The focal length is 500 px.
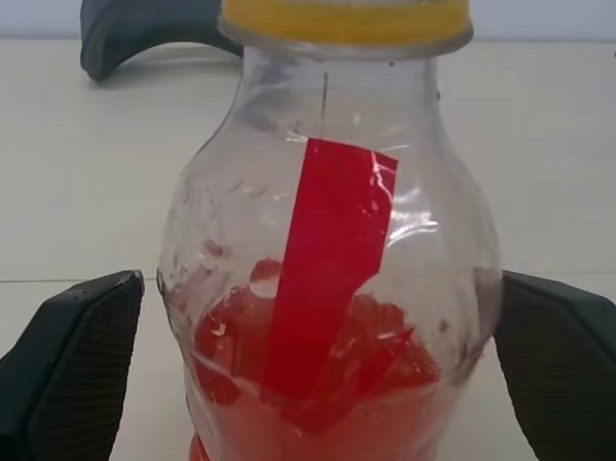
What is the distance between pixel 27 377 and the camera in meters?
0.059

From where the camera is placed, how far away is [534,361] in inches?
3.27

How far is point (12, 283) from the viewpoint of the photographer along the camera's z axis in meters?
0.221

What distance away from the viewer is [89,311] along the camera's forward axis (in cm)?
7.2

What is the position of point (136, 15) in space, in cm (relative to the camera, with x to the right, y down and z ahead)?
(-14.2, -17.8, 40.6)

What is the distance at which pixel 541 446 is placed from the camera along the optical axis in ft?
0.262

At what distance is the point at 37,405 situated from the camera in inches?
2.23

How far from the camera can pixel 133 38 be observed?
1.356ft

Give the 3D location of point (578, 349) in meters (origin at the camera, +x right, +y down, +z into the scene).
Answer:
(0.038, 0.017, 0.073)

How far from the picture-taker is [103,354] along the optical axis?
0.076 m

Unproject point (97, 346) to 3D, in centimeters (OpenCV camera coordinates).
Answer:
(-3.2, 1.8, 7.3)

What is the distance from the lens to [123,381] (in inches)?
3.37
